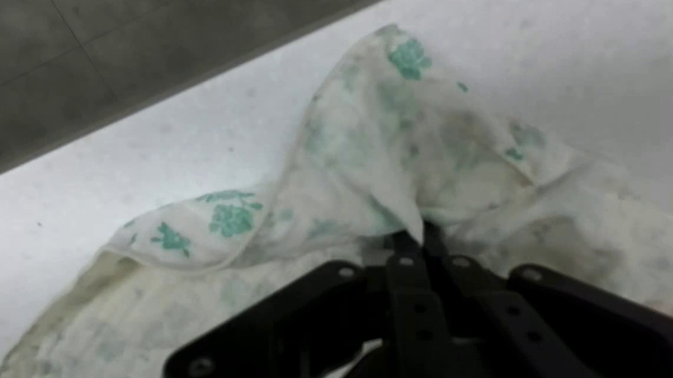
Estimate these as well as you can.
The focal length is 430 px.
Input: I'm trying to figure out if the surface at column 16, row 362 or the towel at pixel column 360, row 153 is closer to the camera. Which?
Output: Closer: the towel at pixel column 360, row 153
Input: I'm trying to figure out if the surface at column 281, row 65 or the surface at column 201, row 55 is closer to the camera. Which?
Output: Closer: the surface at column 281, row 65
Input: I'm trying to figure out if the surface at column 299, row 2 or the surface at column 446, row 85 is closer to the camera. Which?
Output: Closer: the surface at column 446, row 85
